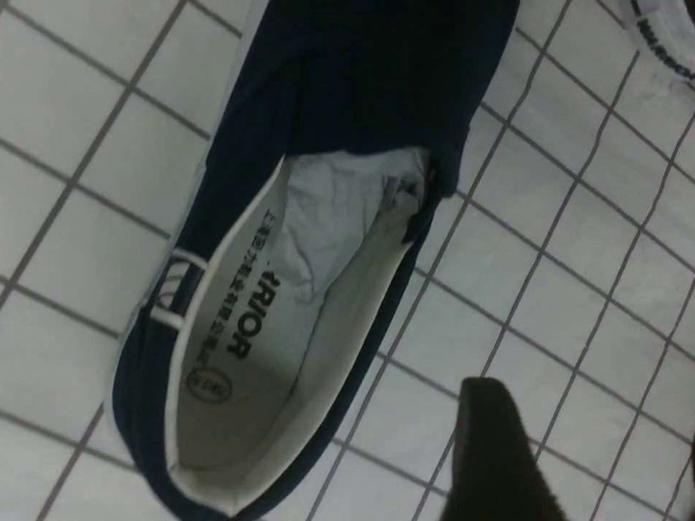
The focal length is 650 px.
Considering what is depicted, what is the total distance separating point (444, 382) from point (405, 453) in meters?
0.04

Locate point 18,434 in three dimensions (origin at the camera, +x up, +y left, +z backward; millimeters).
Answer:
(-61, 115, -231)

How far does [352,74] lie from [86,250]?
115 mm

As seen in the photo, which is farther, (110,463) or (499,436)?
(110,463)

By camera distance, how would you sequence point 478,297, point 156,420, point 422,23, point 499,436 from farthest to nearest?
point 478,297, point 422,23, point 156,420, point 499,436

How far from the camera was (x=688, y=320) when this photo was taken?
34.6 centimetres

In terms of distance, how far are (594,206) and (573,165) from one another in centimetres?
2.3

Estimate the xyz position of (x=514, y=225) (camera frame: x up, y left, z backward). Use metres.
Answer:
(0.016, -0.078, -0.305)

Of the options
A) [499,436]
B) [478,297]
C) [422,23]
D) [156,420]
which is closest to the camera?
[499,436]

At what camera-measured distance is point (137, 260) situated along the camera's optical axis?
245mm

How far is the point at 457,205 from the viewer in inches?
11.57

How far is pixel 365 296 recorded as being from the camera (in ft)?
0.74

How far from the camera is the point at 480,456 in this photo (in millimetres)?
92

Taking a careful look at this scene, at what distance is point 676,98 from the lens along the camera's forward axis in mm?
341

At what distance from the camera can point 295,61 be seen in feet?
0.70

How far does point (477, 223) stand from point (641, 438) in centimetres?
14.7

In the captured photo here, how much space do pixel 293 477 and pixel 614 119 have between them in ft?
0.78

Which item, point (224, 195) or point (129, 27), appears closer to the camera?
point (224, 195)

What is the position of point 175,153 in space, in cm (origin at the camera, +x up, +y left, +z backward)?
(4.0, 6.5, -24.9)

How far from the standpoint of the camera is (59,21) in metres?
0.23

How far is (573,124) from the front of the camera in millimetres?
317

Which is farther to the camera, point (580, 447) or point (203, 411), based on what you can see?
point (580, 447)

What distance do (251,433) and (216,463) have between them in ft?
0.10
